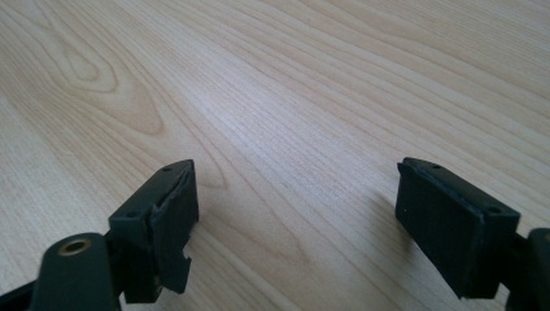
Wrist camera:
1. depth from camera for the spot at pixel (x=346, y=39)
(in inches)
about 6.2 inches
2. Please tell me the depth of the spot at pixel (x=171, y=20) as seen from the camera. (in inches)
about 6.5 inches
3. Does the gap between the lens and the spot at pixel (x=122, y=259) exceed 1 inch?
yes
